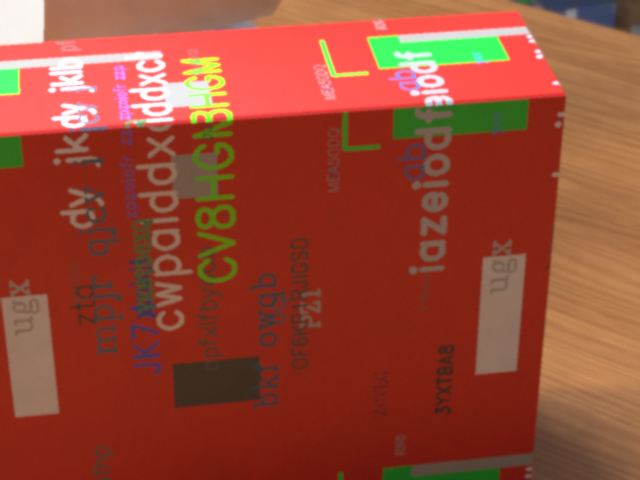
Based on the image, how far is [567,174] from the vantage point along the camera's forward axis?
2.517 feet

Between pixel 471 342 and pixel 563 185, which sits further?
pixel 563 185

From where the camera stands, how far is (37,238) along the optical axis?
50.6cm

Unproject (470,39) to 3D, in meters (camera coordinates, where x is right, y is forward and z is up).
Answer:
(0.047, 0.537, 0.062)

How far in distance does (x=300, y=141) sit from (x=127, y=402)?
106 millimetres

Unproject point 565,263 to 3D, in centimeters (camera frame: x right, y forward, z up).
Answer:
(10.1, 70.8, -1.0)

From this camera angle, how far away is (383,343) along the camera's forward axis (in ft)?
1.795

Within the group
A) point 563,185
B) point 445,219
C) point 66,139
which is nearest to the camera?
point 66,139

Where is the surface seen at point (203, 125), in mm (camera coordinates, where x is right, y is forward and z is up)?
(-33, 494, 33)

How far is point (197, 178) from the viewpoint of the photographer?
504 millimetres

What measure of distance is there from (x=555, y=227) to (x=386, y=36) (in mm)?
216

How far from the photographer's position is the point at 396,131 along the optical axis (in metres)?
0.505

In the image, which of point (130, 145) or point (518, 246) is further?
point (518, 246)

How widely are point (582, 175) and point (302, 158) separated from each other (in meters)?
0.288

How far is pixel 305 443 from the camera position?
565 millimetres

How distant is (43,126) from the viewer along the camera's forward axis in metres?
0.490

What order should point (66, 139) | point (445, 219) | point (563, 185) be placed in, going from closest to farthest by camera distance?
point (66, 139) → point (445, 219) → point (563, 185)

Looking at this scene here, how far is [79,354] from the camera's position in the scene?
531mm

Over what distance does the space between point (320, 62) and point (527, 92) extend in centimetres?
6.4

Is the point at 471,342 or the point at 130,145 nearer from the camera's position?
the point at 130,145

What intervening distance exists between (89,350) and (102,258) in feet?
0.112

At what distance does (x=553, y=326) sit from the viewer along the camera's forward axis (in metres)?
0.671

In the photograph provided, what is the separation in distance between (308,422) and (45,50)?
0.146m
